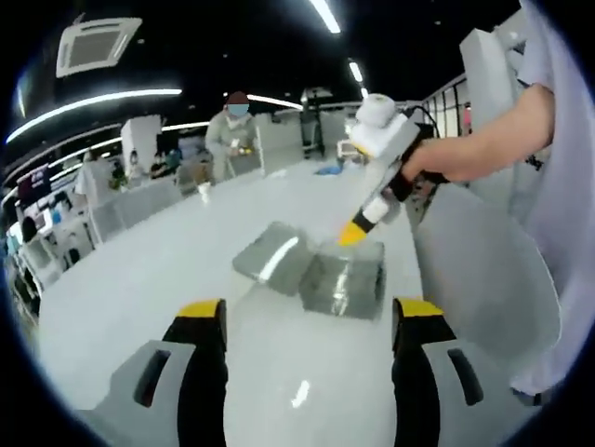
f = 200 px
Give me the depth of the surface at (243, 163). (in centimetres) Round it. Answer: 165 cm
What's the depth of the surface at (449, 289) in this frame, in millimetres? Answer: 241 mm
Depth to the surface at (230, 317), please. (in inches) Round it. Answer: 11 in
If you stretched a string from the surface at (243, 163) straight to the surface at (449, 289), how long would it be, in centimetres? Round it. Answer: 171 cm
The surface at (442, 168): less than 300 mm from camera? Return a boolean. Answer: True
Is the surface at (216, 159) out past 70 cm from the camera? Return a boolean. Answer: True
